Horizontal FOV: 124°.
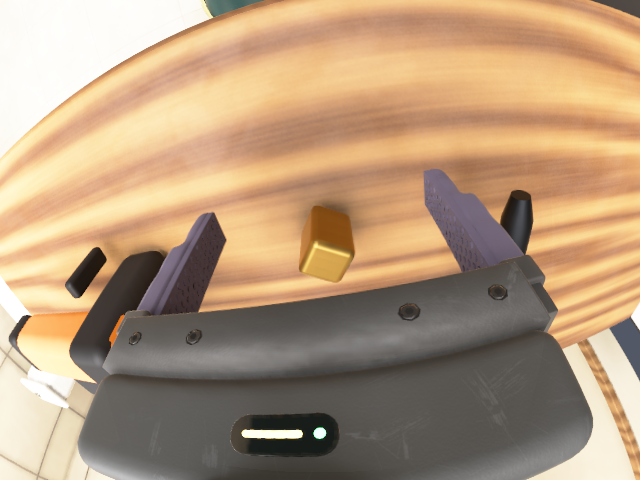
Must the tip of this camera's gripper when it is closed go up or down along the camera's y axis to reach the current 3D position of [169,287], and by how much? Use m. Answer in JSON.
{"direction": "down", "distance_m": 0.036}

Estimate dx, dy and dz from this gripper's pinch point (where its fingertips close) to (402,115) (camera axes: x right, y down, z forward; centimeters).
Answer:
(5.4, -6.2, 2.1)

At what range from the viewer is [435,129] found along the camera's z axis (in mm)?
177

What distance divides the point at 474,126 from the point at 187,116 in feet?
0.64

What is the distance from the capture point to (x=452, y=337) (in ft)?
0.17

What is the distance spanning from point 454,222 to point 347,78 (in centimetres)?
11.1

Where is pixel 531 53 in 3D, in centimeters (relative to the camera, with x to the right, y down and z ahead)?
(14.5, -12.8, 13.8)

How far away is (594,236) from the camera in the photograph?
0.743ft

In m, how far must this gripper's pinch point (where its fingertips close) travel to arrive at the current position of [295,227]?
0.07

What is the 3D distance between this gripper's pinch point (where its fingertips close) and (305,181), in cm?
5.5

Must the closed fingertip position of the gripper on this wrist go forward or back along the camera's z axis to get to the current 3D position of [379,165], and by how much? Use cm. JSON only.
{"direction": "forward", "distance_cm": 4.2}

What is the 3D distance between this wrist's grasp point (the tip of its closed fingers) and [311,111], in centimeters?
6.6

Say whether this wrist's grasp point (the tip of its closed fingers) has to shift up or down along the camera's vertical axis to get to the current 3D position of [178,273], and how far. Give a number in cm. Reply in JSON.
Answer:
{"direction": "down", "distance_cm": 3.1}

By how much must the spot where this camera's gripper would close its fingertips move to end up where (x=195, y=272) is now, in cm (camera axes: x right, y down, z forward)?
(-5.5, 3.2, -2.7)

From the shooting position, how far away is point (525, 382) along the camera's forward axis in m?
0.04

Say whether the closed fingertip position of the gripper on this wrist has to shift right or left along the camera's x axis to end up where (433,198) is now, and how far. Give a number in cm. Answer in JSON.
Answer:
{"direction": "right", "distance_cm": 5.3}

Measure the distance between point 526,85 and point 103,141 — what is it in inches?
12.31

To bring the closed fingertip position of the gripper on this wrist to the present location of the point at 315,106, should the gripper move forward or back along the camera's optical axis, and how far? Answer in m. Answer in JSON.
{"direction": "forward", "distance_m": 0.019}

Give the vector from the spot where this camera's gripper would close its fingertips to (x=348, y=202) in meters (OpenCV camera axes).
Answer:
(0.021, -0.009, 0.058)

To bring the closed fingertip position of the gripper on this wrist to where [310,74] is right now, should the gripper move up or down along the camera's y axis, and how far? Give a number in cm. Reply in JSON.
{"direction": "up", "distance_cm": 8.2}
